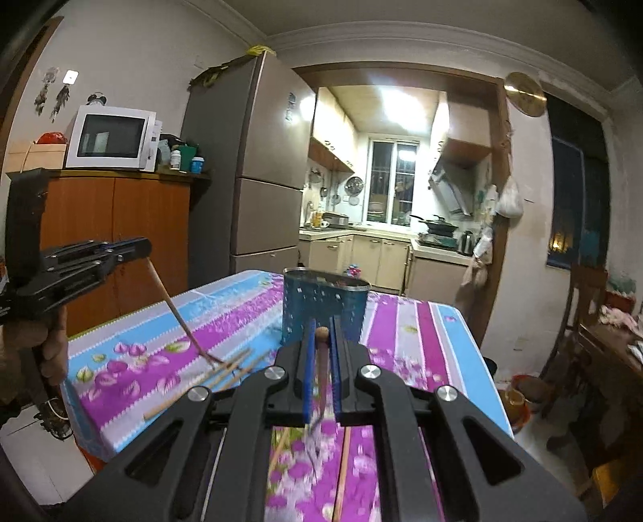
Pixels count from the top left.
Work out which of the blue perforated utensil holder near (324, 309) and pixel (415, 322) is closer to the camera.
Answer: The blue perforated utensil holder near (324, 309)
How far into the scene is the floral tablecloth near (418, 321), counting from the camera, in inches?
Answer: 23.6 inches
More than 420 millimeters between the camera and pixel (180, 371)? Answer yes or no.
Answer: No
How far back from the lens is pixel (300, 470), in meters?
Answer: 0.190 meters
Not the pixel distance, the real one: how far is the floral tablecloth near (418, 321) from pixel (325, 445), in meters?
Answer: 0.450 meters
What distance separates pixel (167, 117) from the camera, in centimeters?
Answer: 103.7 centimeters
